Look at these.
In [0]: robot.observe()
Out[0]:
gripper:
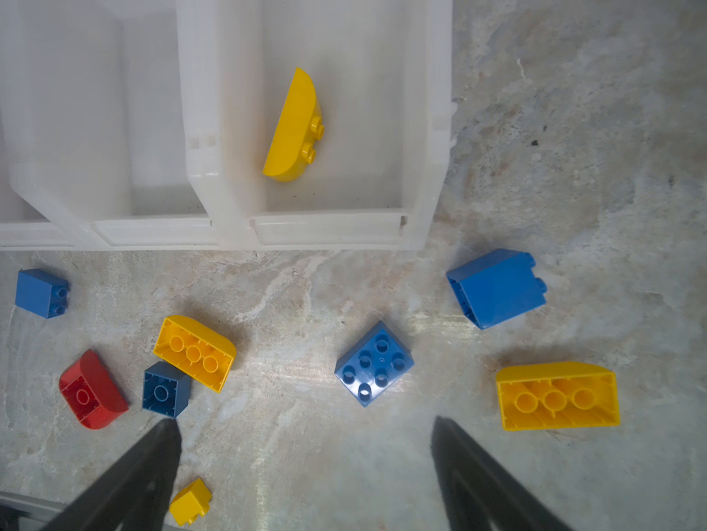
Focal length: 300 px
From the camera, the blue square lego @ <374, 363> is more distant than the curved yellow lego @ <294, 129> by 1.2 inches.
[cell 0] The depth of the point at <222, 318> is 9.4 inches.
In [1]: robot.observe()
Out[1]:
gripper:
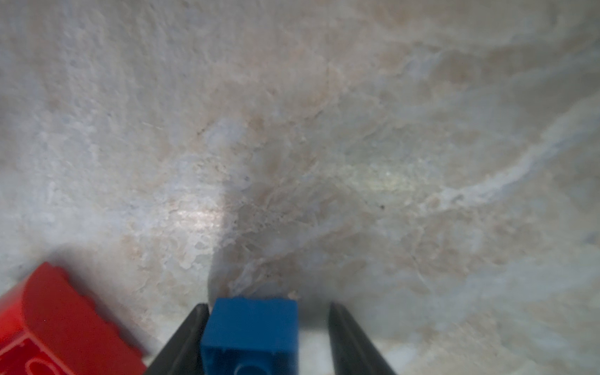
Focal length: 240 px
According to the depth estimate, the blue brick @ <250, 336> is 3.1 inches from the camera.
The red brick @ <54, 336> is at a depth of 3.1 inches.
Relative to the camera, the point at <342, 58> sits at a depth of 2.8 inches.
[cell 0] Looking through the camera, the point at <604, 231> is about 8.5 inches away.
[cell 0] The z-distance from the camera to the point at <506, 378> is 8.3 inches.
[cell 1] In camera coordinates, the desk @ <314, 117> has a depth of 3.0 inches.
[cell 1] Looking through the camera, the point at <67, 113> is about 2.9 inches away.
